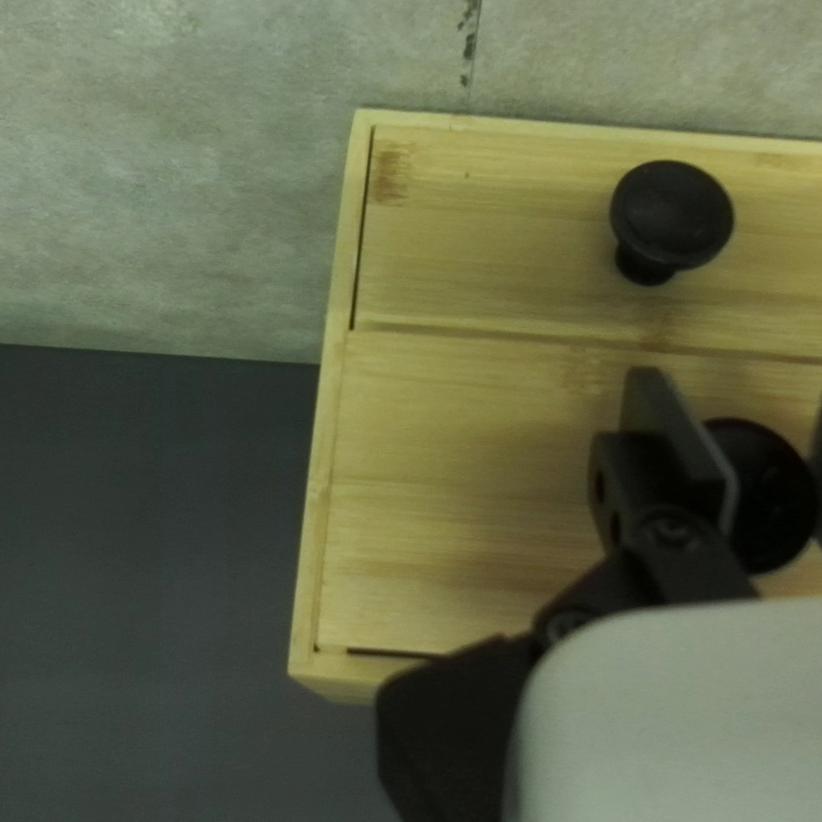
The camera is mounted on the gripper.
Q1. To centre the dark knob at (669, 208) in the next shot, should the wrist yaw left or right?
A1. Right

Q2. Suppose the dark knob moved straight down the image without any sideways drift. Would it end up in the left half of the frame?
A2. No

